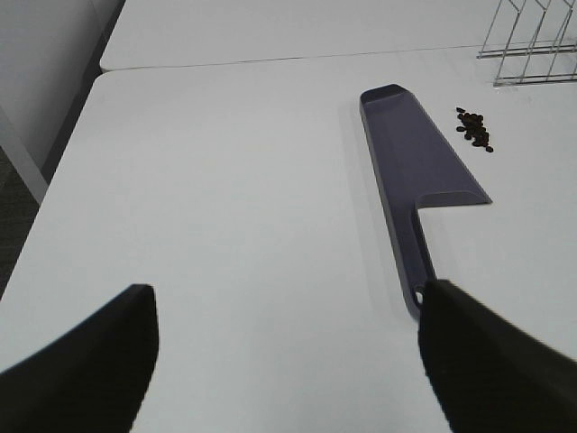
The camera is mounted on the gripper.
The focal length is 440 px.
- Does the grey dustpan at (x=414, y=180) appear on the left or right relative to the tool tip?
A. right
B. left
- A
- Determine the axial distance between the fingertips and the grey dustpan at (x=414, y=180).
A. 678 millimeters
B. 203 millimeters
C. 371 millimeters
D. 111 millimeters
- C
